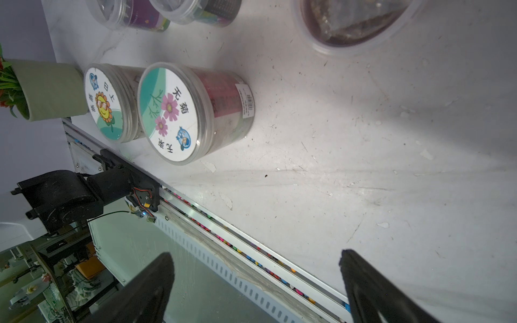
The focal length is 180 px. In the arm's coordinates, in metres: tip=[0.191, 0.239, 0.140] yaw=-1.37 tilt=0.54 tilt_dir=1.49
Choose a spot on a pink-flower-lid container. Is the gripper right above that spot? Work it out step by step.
Pink-flower-lid container: pixel (196, 104)
Spot straight below the gripper: (314, 173)
Offset right in the picture: about -0.076 m
Offset up in the picture: about 0.069 m
Picture right, in the arm's axes = (cos(yaw), sin(yaw)) = (cos(-1.37), sin(-1.37)) = (0.199, -0.980)
Picture up, in the arm's axes = (-sin(yaw), cos(yaw)) = (0.980, 0.199)
Move = offset right * picture right + offset up * picture up = -0.076 * (0.199, -0.980) + 0.069 * (0.980, 0.199) = (0.052, 0.088) m
Goal = tip + move = (0.191, 0.239) + (0.052, 0.088) = (0.243, 0.327) m
Length of the move = sqrt(0.052^2 + 0.088^2) = 0.102 m
Lined up (within 0.02 m)? 0.102 >= 0.02, so no
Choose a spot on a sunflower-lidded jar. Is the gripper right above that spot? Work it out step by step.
Sunflower-lidded jar: pixel (110, 81)
Spot straight below the gripper: (314, 173)
Offset right in the picture: about -0.193 m
Offset up in the picture: about 0.088 m
Picture right, in the arm's axes = (cos(yaw), sin(yaw)) = (cos(-1.37), sin(-1.37)) = (0.199, -0.980)
Picture up, in the arm's axes = (-sin(yaw), cos(yaw)) = (0.980, 0.199)
Move = offset right * picture right + offset up * picture up = -0.193 * (0.199, -0.980) + 0.088 * (0.980, 0.199) = (0.048, 0.207) m
Goal = tip + move = (0.191, 0.239) + (0.048, 0.207) = (0.239, 0.446) m
Length of the move = sqrt(0.048^2 + 0.207^2) = 0.212 m
Lined up (within 0.02 m)? 0.212 >= 0.02, so no
